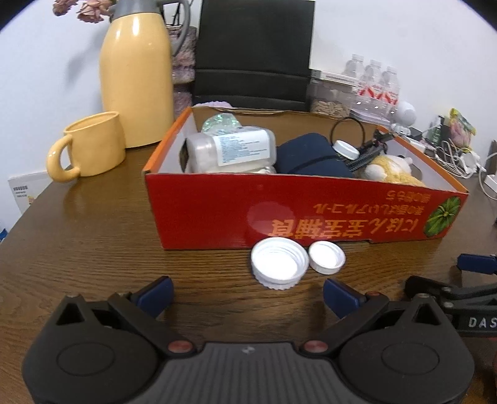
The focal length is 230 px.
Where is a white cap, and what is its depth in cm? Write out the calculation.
Position in the image: (278, 260)
Edge pixels: (251, 263), (308, 263)
Apparent size = 308 - 251 = 57 px
True size ~ 4.1 cm
Distance from the camera = focal length * true size / apparent size = 230 * 4.1 / 57 = 16.5 cm
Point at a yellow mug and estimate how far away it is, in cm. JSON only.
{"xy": [93, 140], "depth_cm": 24.7}
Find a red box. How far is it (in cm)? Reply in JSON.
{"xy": [199, 211], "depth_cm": 15.4}
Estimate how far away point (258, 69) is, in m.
0.419
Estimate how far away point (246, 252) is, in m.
0.184
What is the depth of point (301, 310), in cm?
14.6
